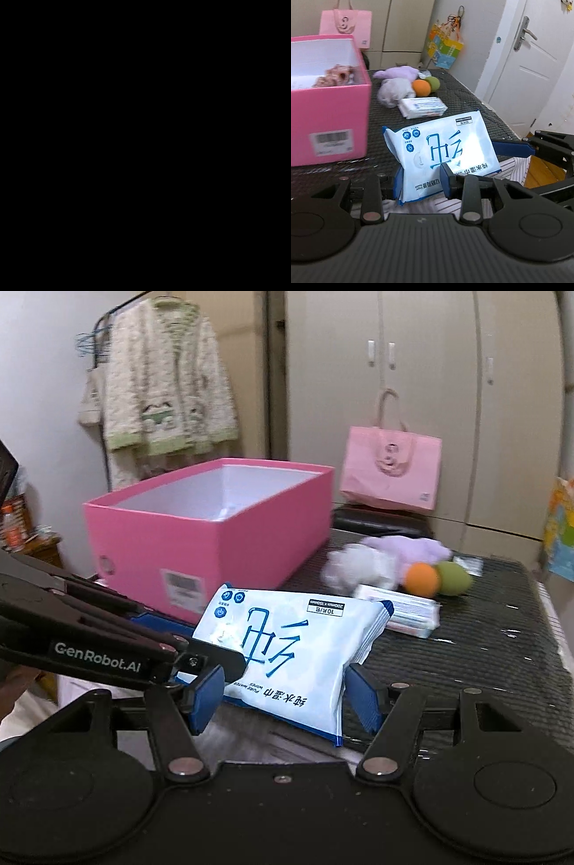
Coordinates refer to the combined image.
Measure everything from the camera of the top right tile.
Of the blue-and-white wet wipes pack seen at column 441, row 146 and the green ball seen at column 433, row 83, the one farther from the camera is the green ball.
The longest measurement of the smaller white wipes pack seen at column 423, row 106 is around 3.8 in.
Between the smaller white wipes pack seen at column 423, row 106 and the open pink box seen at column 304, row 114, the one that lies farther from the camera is the smaller white wipes pack.
